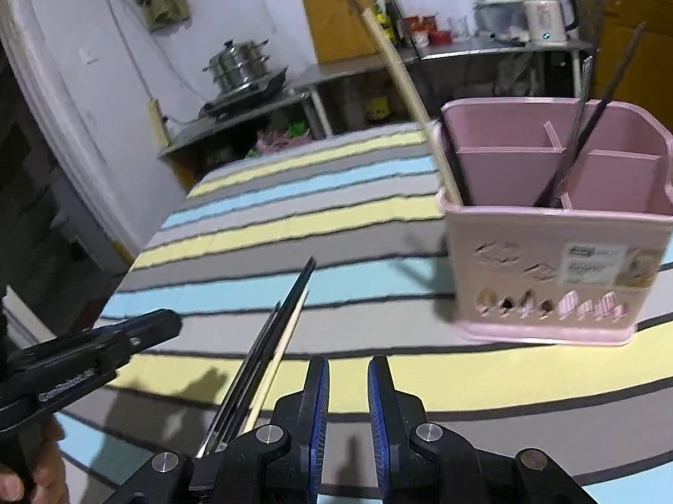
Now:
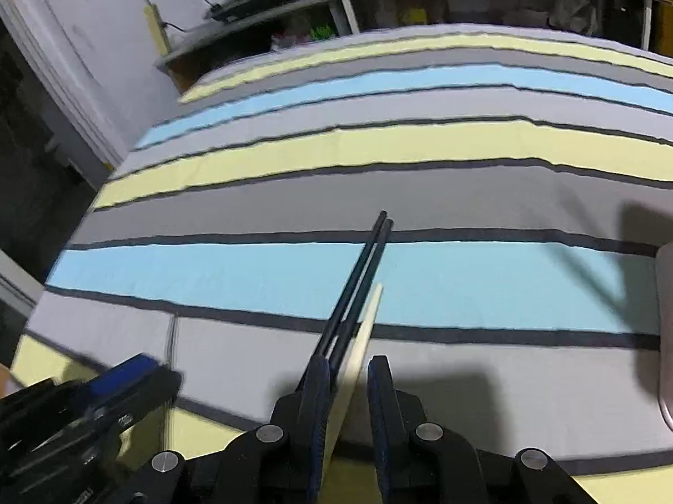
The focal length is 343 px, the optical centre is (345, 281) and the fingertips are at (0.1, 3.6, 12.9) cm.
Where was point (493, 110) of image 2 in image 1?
[382, 193]
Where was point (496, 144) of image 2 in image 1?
[376, 215]
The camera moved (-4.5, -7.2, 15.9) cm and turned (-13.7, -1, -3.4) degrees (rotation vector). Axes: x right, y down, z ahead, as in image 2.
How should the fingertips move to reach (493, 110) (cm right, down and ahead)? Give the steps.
In image 1: (382, 193)
Lens distortion: too large to triangulate
Depth ≈ 20.5 cm
Right of the camera ≈ 10.6 cm
Down from the camera ≈ -12.2 cm
From the fingertips = (right, down, depth) − fingertips = (10.6, -12.2, 20.5) − (0.1, 3.6, 12.9) = (10.5, -15.8, 7.6) cm
If I closed now, would that point be between the fingertips? no
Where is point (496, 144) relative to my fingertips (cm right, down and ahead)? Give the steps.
In image 1: (376, 215)
Lens distortion: too large to triangulate
Depth ≈ 18.5 cm
Right of the camera ≈ 9.4 cm
Down from the camera ≈ -8.5 cm
From the fingertips = (right, down, depth) − fingertips = (9.4, -8.5, 18.5) − (0.1, 3.6, 12.9) = (9.3, -12.1, 5.6) cm
If I closed now, would that point be between the fingertips? no
